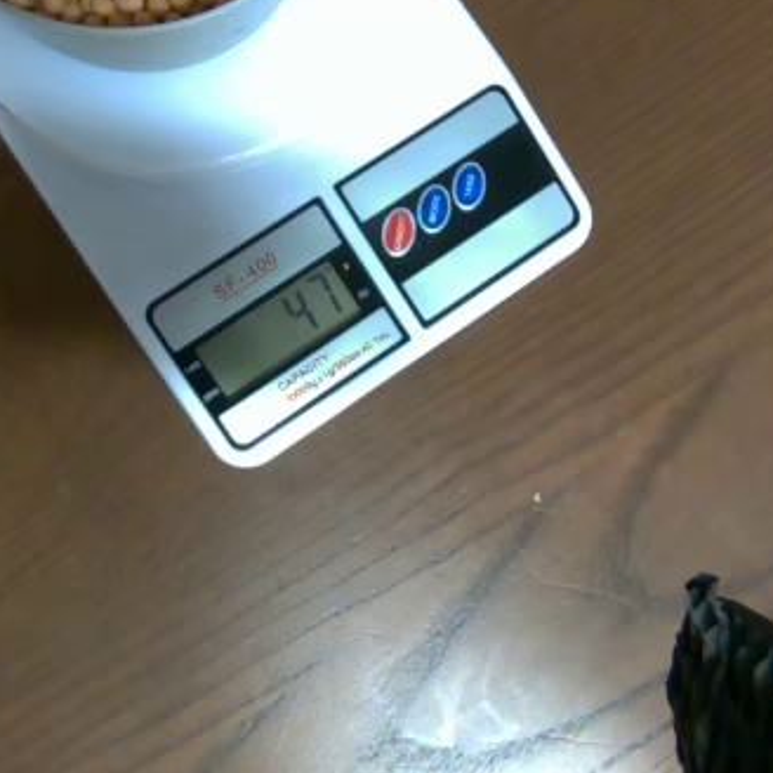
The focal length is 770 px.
1. Operator question: is the blue MODE button at pixel (470,182) to the gripper's left in this view?
No
2. Estimate the sideways and vertical offset of the scale at pixel (312,194) from the gripper's line of sight. Tell me briefly.
Shift 0.3cm to the left and 1.4cm up.
3. how far ahead of the gripper tips is the scale at pixel (312,194) along its axis
Tell me briefly.
17.7cm ahead.
